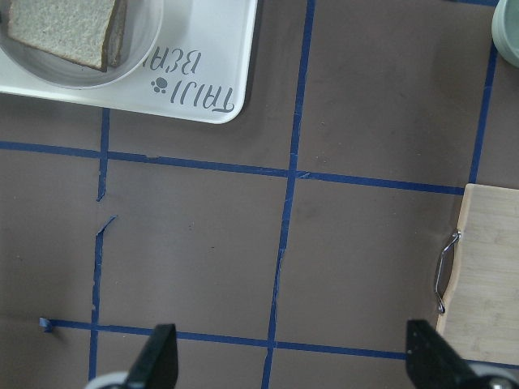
does the gripper need to shift right to line up with the bread located at (73, 30)
(a) Yes
(b) No
b
Give the along-axis distance from the fingertip plane to the bread located at (73, 30).
(a) 0.299 m
(b) 0.139 m
a
I'm the arm. In my wrist camera, how far is the bread located at (73, 30) above or below where I'm pointing?
(a) up 0.216 m
(b) down 0.216 m
a
